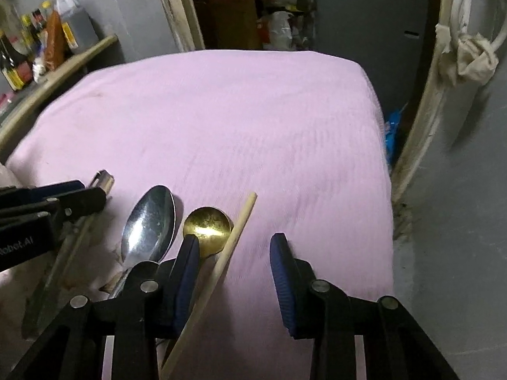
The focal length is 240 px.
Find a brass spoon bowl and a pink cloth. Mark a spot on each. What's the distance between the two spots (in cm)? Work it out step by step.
Brass spoon bowl: pixel (207, 222), depth ≈ 13.3 cm
Pink cloth: pixel (213, 125), depth ≈ 19.1 cm
Difference across the image ≈ 6.8 cm
Depth difference = 19.1 − 13.3 = 5.8 cm
Total distance = √(difference across the image² + depth difference²) = √(6.8² + 5.8²) = 8.9 cm
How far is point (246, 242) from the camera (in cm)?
12.8
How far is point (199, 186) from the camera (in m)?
0.156
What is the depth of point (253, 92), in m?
0.211
